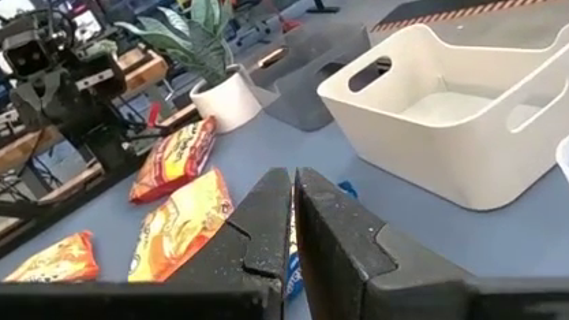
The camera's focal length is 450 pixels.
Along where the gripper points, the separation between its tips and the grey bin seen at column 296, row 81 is 41.6 centimeters.
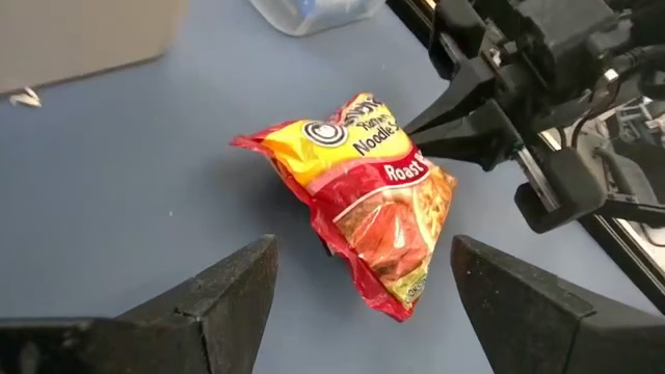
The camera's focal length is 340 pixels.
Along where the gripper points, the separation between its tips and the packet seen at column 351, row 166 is 5.7 centimeters.
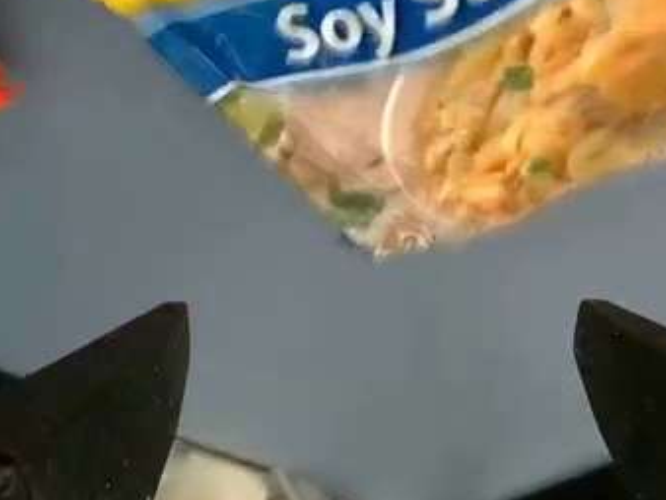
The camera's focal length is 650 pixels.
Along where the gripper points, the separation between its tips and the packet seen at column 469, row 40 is 1.0 centimeters.
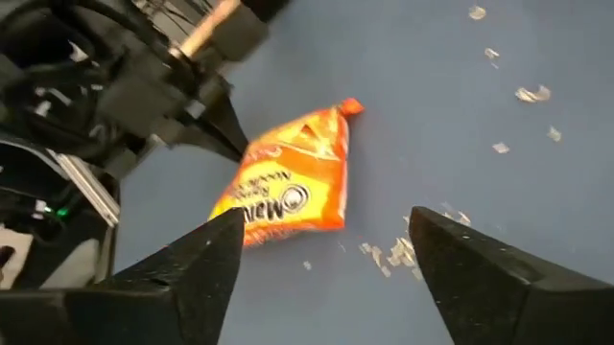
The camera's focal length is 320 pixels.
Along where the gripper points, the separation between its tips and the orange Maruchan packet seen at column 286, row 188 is 10.5 centimeters.
